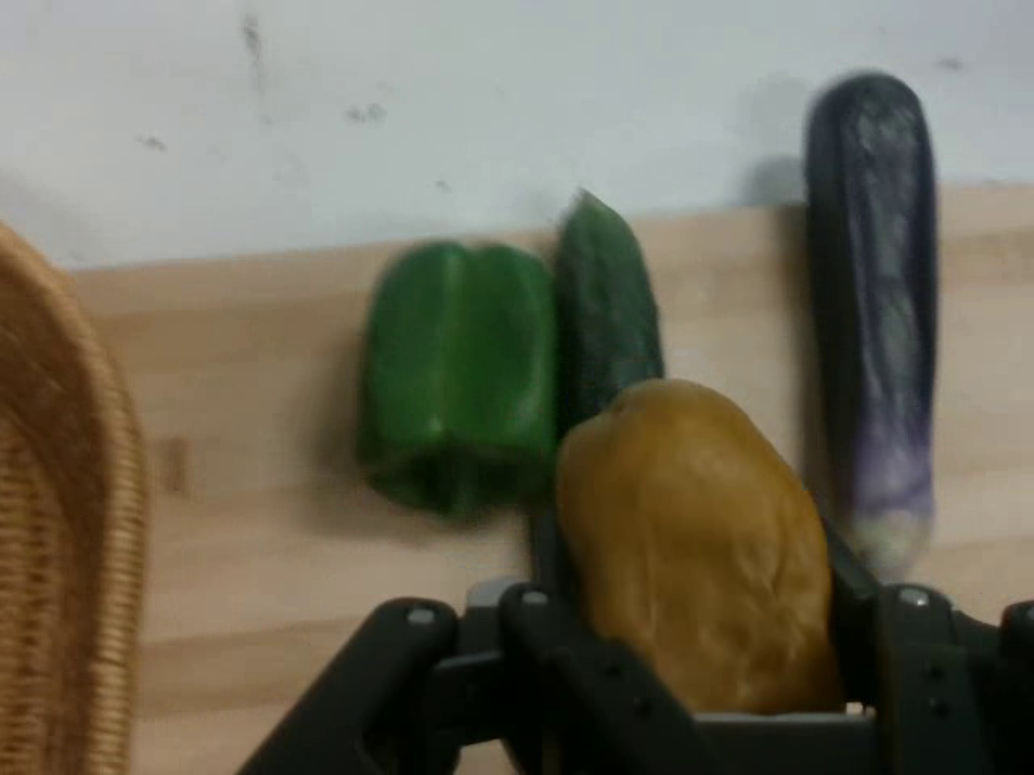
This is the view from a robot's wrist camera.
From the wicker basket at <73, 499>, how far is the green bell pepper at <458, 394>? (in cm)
Around 13.4 centimeters.
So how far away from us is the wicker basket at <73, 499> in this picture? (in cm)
Around 32.3 centimeters.
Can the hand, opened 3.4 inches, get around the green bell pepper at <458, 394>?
Yep.
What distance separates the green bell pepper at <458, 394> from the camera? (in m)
Around 0.298 meters.
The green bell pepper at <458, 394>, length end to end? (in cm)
Around 9.0 centimeters.
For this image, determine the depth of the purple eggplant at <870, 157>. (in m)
Around 0.346 meters.
